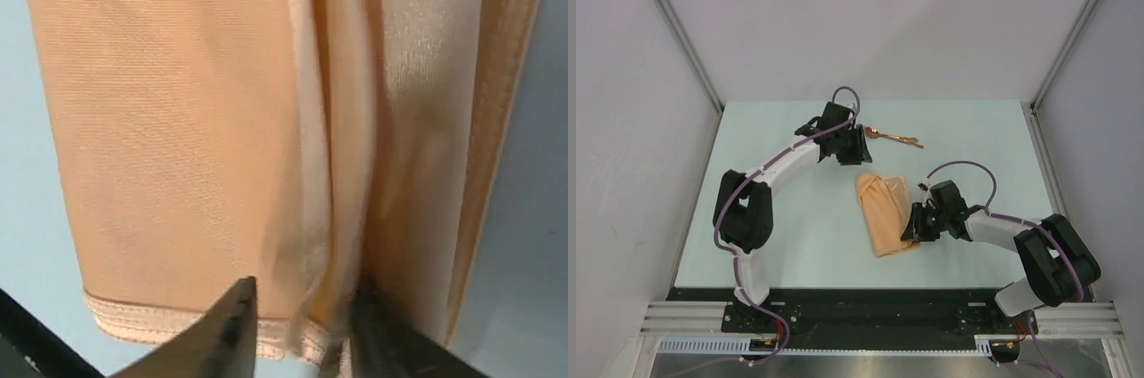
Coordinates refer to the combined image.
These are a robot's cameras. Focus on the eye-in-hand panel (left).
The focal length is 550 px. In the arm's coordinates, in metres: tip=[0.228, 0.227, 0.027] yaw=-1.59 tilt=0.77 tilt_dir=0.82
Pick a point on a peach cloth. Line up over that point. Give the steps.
Peach cloth: pixel (175, 97)
Going straight down, the gripper lands at: (300, 276)
Gap right in the image ≈ -0.049 m
Gap up in the image ≈ 0.043 m
Image right, in the arm's axes = (cos(yaw), sin(yaw)) = (cos(-1.59), sin(-1.59)) = (-0.019, -1.000)
Image up, in the arm's axes = (-sin(yaw), cos(yaw)) = (1.000, -0.019)
Move = gap right * image right + gap up * image up = -0.049 * (-0.019, -1.000) + 0.043 * (1.000, -0.019) = (0.044, 0.048) m
Target = tip + move = (0.228, 0.227) + (0.044, 0.048) = (0.272, 0.275) m
Distance to move = sqrt(0.044^2 + 0.048^2) = 0.065 m
Lined up before the move (within 0.02 m)? 0.065 >= 0.02, so no
